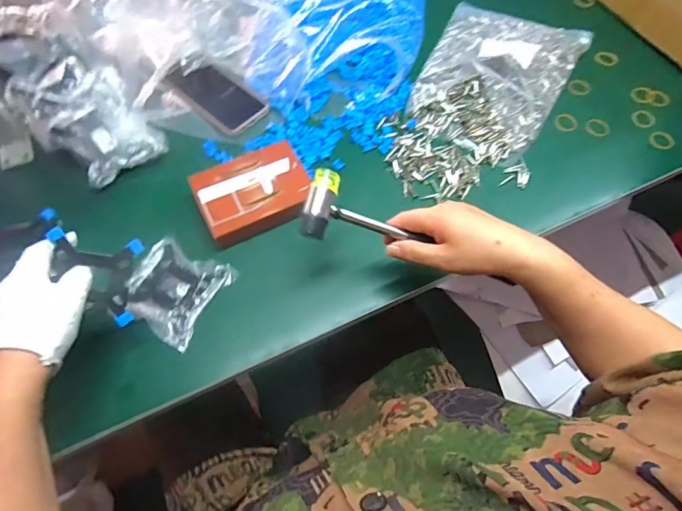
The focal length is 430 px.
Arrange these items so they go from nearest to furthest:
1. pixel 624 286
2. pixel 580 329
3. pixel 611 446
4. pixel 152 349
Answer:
pixel 611 446 < pixel 580 329 < pixel 152 349 < pixel 624 286

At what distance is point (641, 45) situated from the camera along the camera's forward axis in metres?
0.74

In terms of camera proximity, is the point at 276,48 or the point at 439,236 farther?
the point at 276,48

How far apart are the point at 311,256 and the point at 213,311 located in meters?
0.13

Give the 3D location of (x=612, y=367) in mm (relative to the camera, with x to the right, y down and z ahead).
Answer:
(258, 107, 402)

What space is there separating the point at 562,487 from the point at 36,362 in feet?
1.28

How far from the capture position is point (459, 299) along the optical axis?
0.95m

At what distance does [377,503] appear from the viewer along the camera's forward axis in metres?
0.26

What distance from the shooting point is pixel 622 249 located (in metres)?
1.04

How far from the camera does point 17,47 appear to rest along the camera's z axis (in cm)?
66.1

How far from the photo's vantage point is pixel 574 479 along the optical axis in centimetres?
23.0

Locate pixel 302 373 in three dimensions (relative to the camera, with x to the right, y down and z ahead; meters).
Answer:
(-0.065, 0.201, 0.722)

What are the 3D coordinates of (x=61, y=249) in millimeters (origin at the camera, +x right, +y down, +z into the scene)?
(-277, -6, 427)

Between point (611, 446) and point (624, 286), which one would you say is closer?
point (611, 446)

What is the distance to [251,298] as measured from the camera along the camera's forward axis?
50.6 centimetres

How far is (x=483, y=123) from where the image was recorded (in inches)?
24.72

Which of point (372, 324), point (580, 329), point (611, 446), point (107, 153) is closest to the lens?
point (611, 446)

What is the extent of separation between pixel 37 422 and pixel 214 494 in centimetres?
27.7

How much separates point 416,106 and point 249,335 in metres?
0.41

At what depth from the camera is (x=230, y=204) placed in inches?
20.79

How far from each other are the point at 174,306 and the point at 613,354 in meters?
0.46

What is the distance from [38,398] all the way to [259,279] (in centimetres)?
23.7

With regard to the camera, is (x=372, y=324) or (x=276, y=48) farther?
(x=372, y=324)
